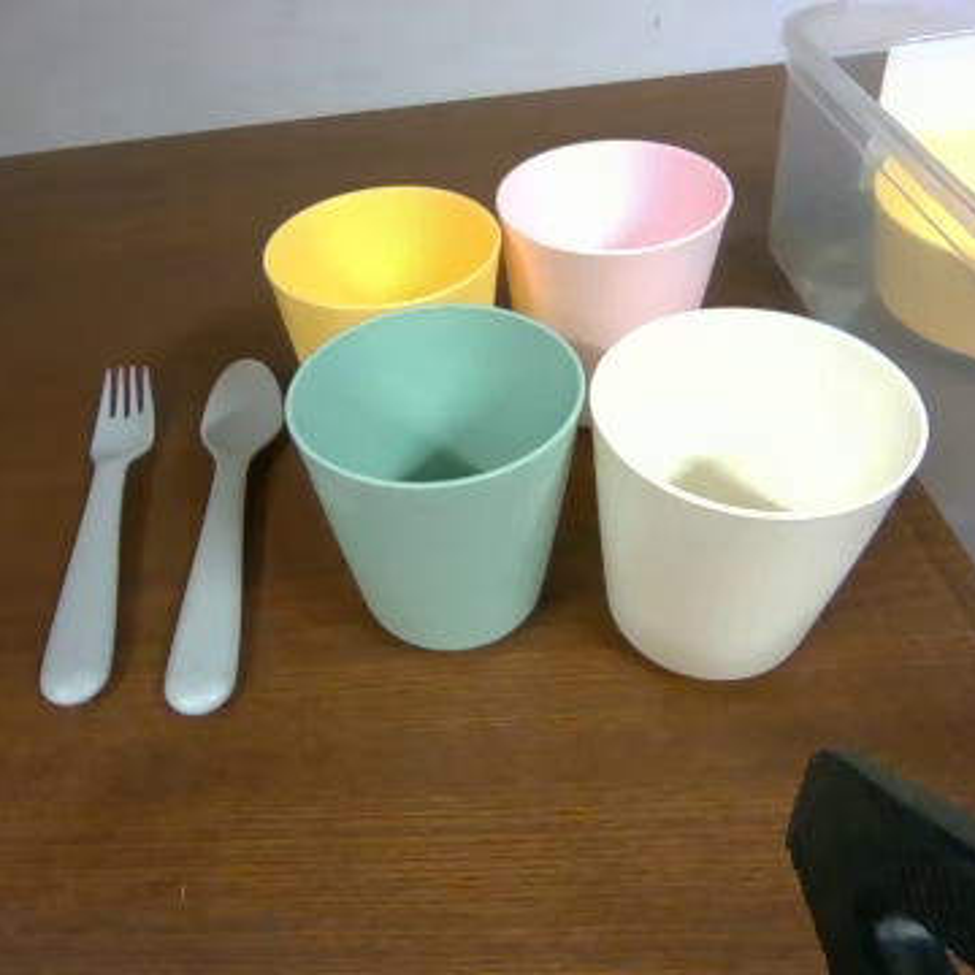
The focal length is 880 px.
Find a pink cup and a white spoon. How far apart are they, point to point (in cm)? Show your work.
Pink cup: at (613, 207), depth ≈ 32.1 cm
White spoon: at (239, 421), depth ≈ 35.2 cm
Offset in the image plane ≈ 16.1 cm
Depth offset = 35.2 - 32.1 = 3.1 cm
Total distance = √(offset in the image plane² + depth offset²) = √(16.1² + 3.1²) = 16.4 cm
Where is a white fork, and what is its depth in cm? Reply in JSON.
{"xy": [77, 648], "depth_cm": 28.4}
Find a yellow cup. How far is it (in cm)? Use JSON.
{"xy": [391, 247], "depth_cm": 31.9}
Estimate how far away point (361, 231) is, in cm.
31.4
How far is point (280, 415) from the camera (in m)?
0.35
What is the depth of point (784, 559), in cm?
19.8
